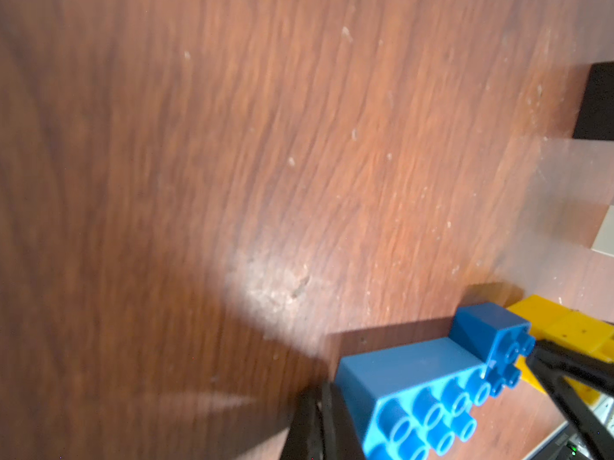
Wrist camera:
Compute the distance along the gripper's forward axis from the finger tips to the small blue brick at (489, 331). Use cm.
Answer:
About 2.4 centimeters
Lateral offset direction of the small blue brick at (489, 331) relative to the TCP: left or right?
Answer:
Right
